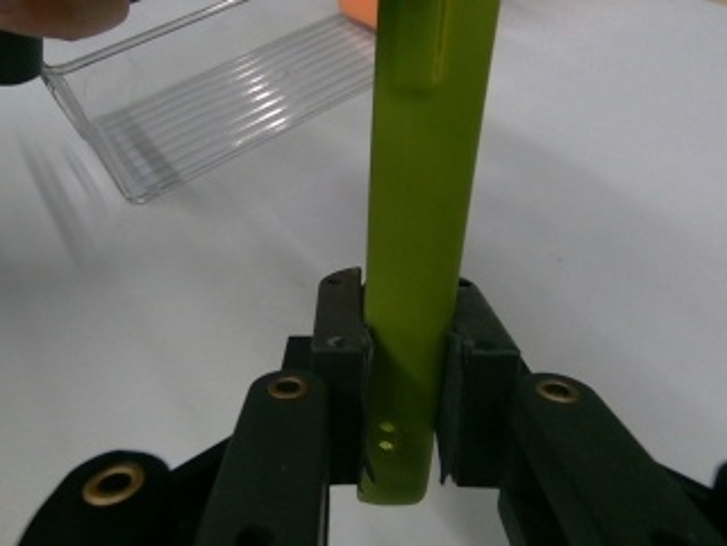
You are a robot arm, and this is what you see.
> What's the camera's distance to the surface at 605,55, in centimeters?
around 28.6 cm
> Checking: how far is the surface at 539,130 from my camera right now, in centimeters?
around 25.0 cm
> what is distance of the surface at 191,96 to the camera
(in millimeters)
around 300 mm
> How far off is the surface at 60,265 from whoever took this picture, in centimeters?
around 22.5 cm
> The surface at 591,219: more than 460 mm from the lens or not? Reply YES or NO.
NO
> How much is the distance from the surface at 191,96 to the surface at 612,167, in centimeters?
around 23.9 cm
